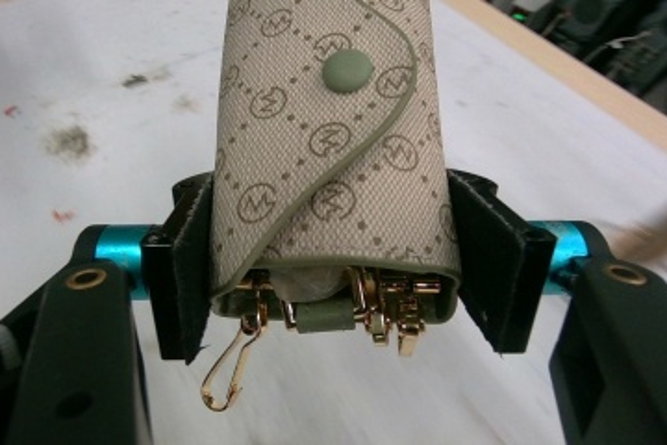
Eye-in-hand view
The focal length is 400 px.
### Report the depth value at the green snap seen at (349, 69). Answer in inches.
3.4 inches

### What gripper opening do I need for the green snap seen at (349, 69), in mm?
10 millimeters

